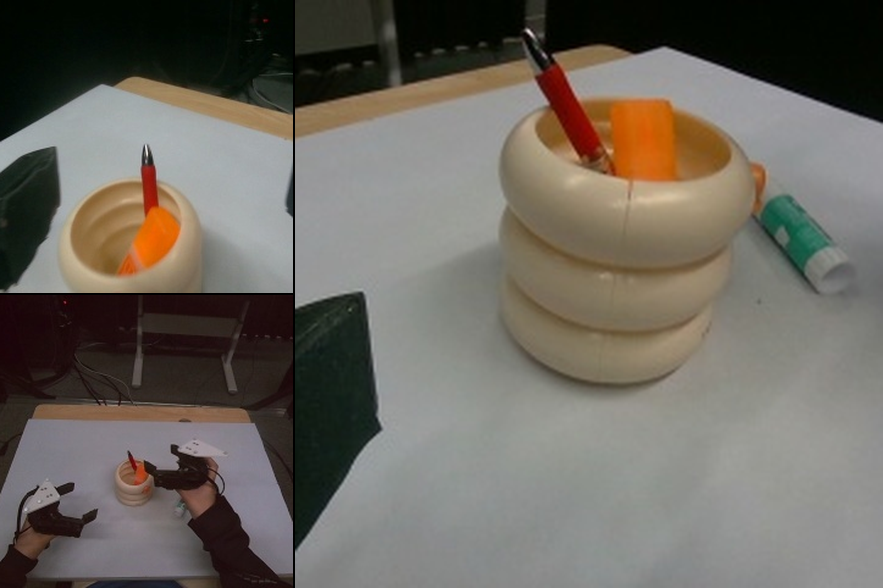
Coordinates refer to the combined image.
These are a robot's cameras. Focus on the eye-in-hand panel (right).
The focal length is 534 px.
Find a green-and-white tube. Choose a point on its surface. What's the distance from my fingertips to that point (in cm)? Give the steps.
Where the fingertips would meet: at (629, 329), depth ≈ 11.4 cm
Green-and-white tube: at (800, 231), depth ≈ 31.9 cm
Ahead = object depth - fingertip depth = 31.9 - 11.4 = 20.5 cm
Right of the fingertips ≈ 12.1 cm
Down from the fingertips ≈ -4.6 cm
Total distance = sqrt(ahead^2 + right^2 + down^2) = sqrt(20.5^2 + 12.1^2 + (-4.6)^2) = 24.2 cm
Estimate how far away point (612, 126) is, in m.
0.23
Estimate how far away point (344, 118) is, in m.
0.46
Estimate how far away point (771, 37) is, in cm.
107.4
